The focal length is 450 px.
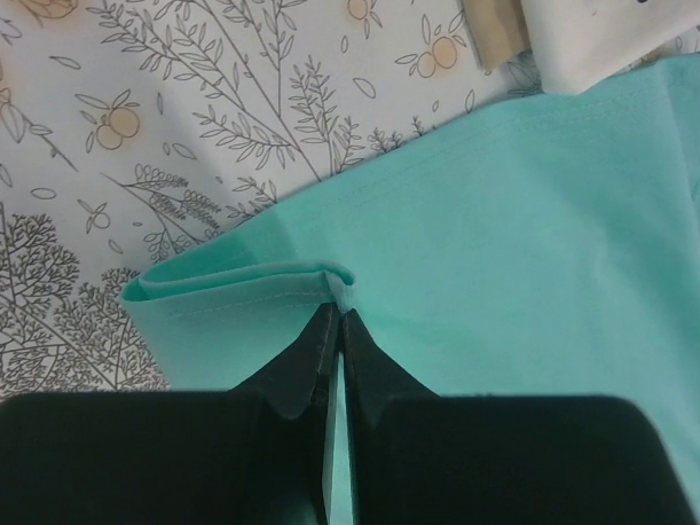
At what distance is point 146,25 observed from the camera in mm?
150

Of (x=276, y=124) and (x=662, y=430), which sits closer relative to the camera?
(x=276, y=124)

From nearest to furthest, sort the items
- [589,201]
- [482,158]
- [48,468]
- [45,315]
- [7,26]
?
[48,468] → [7,26] → [45,315] → [482,158] → [589,201]

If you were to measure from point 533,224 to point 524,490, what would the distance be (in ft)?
0.737

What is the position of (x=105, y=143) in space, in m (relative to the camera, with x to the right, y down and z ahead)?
(-0.086, -0.042, 0.156)

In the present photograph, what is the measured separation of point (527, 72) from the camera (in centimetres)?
20.7

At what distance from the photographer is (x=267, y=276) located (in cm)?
16.3

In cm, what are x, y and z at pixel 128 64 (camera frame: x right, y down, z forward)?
(-7.6, -6.8, 15.1)

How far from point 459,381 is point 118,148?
20.0cm

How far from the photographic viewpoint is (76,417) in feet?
0.103

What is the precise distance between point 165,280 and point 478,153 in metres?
0.147

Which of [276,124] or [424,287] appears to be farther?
[424,287]

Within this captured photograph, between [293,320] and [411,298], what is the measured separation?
0.244 feet

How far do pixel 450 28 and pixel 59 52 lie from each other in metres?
0.147

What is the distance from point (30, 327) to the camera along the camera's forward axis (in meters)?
0.164

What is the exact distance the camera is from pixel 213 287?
16.9 centimetres

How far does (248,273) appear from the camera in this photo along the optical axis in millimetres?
168

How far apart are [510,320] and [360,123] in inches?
5.43

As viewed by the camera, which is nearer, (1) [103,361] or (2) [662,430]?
(1) [103,361]

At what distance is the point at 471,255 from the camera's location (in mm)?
226

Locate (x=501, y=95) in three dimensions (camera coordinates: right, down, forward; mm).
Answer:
(69, -76, 206)

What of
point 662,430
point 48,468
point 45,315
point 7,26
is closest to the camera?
point 48,468

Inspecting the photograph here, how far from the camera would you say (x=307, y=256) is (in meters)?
0.193
